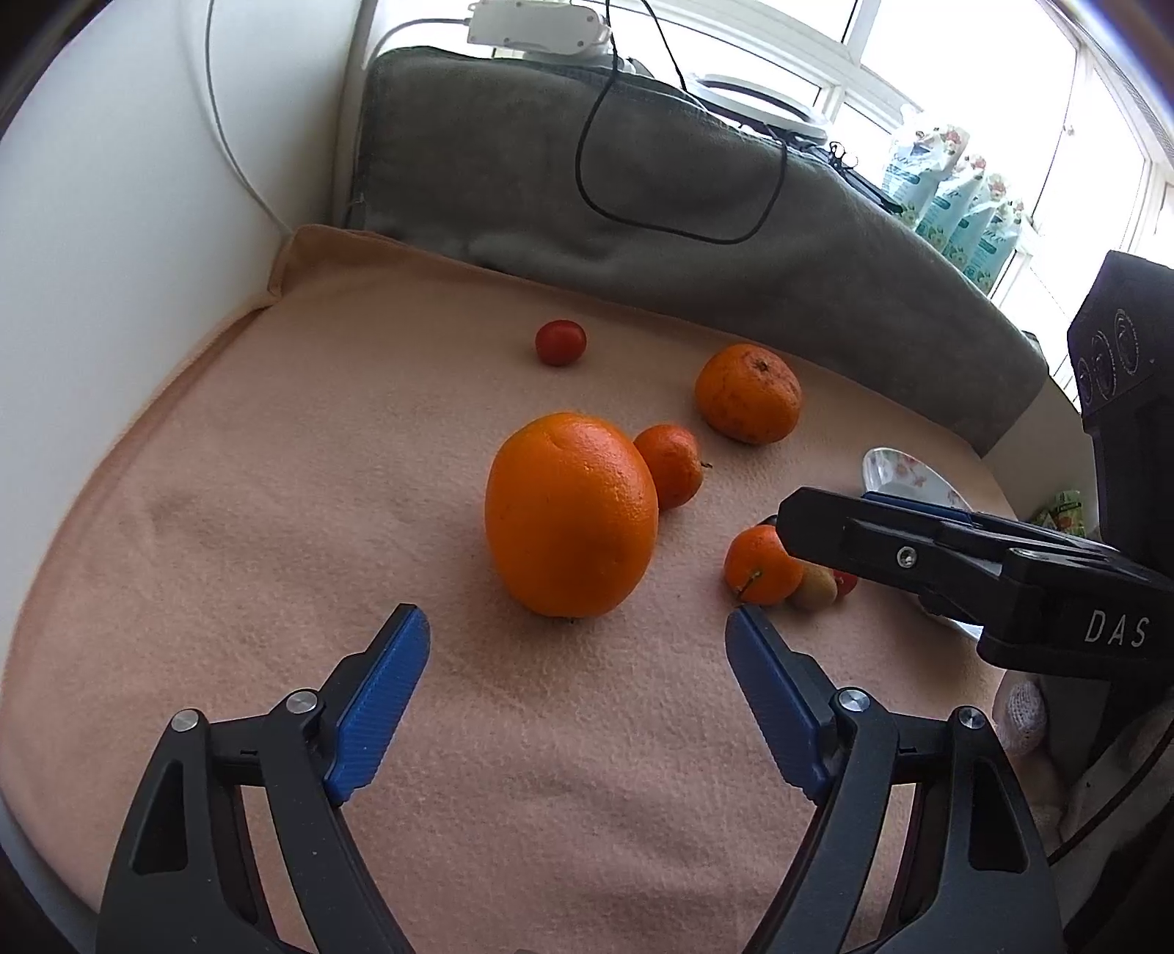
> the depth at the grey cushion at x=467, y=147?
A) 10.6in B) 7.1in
A)
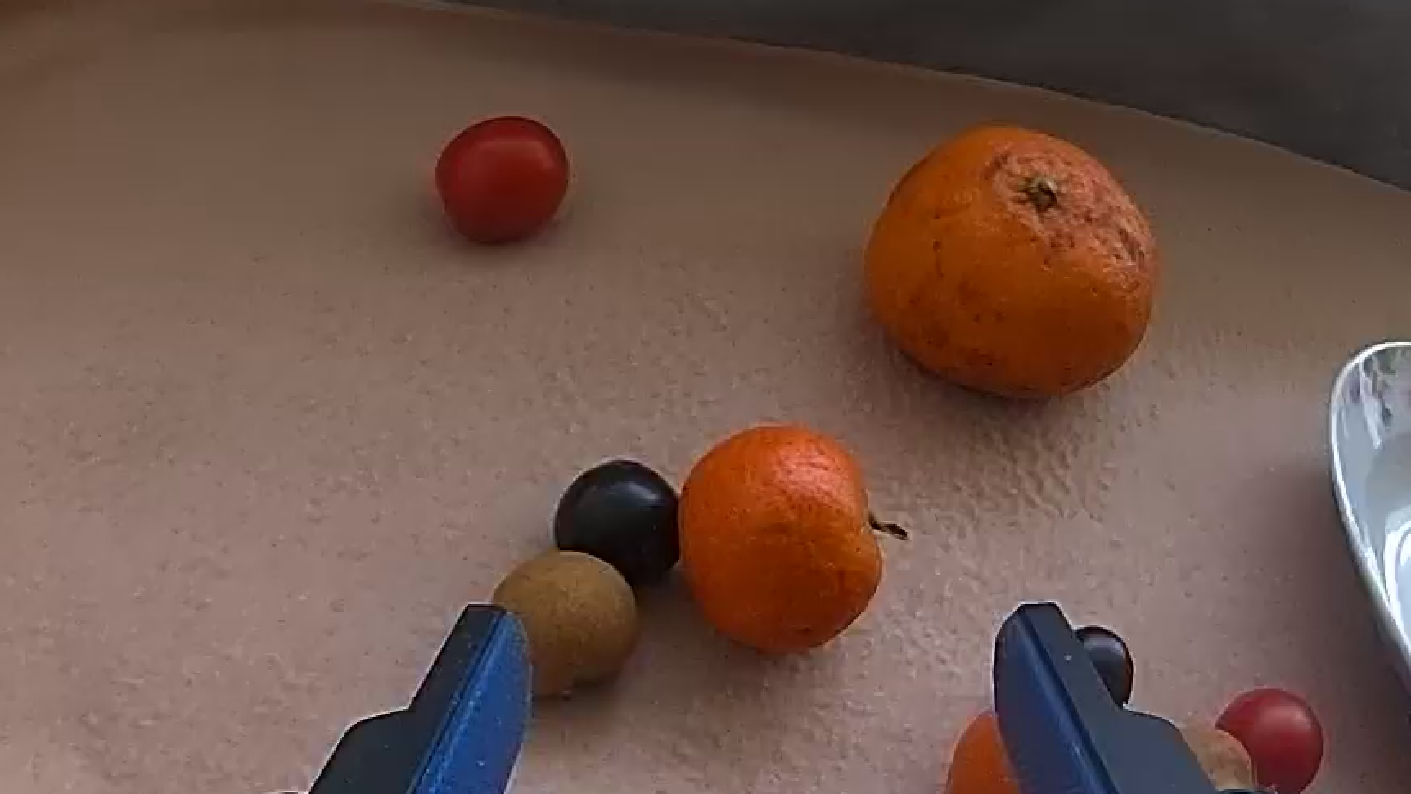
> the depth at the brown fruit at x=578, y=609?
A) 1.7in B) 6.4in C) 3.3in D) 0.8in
B)
